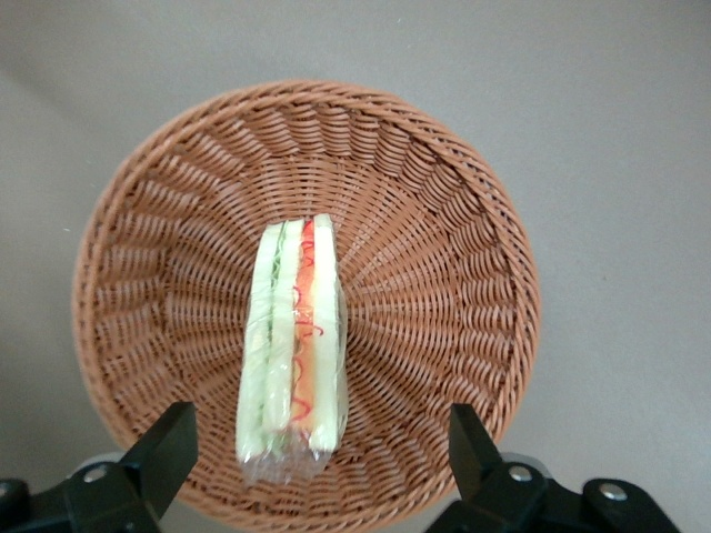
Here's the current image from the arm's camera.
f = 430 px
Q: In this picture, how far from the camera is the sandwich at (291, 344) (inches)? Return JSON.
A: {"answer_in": 8.8}
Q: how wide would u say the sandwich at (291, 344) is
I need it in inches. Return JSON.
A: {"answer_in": 2.1}
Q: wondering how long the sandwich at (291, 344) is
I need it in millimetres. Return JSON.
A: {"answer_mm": 145}
